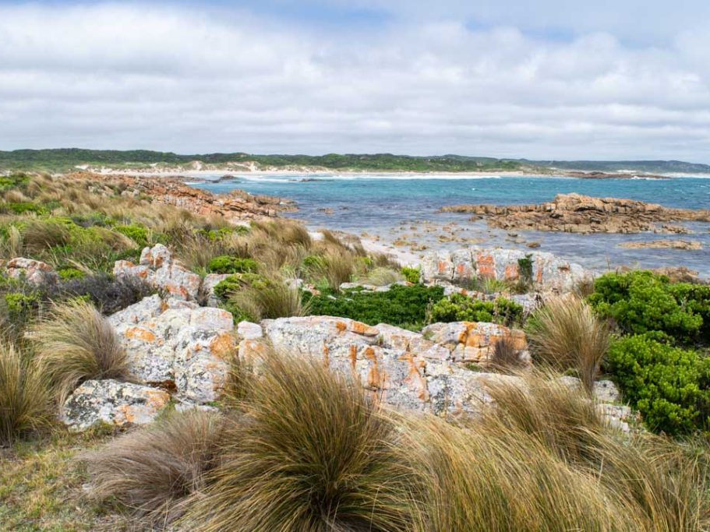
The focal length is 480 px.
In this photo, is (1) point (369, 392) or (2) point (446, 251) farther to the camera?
(2) point (446, 251)

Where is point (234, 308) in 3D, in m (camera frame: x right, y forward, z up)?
(-1.77, 7.12, -0.63)

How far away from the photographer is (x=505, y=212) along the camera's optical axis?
114 feet

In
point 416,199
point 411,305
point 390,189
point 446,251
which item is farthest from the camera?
point 390,189

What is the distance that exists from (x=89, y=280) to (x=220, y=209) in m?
21.3

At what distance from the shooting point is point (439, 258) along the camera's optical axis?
35.7 feet

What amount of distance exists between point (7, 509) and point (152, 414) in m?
1.27

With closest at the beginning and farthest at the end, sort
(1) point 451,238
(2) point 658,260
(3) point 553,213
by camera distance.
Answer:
(2) point 658,260
(1) point 451,238
(3) point 553,213

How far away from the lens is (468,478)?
7.58 feet

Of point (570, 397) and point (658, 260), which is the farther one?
point (658, 260)

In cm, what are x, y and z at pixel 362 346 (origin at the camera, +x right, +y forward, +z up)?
(9, 513, -86)

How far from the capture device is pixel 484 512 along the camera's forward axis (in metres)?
2.20

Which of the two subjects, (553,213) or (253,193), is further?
(253,193)

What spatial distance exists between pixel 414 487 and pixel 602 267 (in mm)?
15301

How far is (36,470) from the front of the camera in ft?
11.4

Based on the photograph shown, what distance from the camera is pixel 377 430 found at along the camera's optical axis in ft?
10.7

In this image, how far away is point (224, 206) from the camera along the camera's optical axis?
29.3 meters

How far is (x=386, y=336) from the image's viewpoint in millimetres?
5758

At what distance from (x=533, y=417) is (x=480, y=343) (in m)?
2.25

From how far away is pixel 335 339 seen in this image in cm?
532

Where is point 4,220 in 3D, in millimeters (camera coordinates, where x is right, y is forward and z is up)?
(-8631, 12038, 1113)

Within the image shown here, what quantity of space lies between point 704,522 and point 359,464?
74.3 inches

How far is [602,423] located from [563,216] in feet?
94.8
